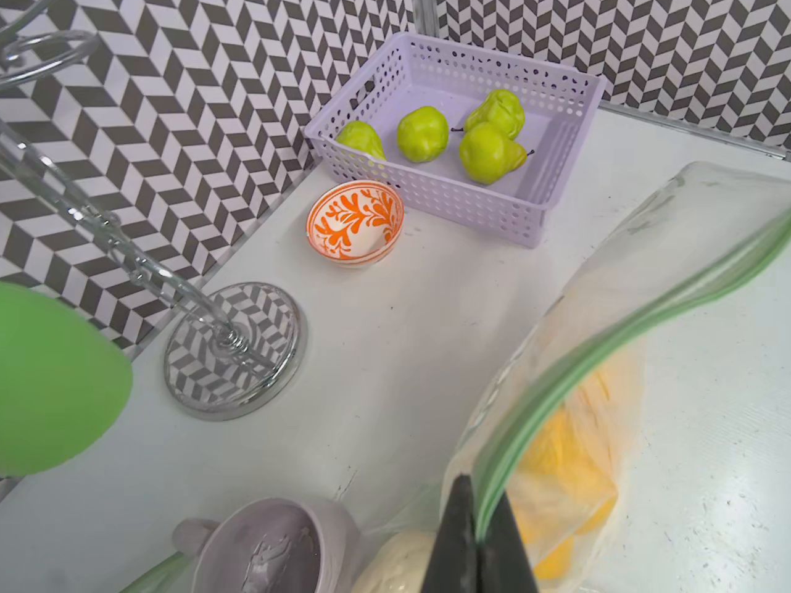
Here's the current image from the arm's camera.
the pear at (492, 154) physical width = 67 mm
the pear at (492, 154) camera distance = 529 mm
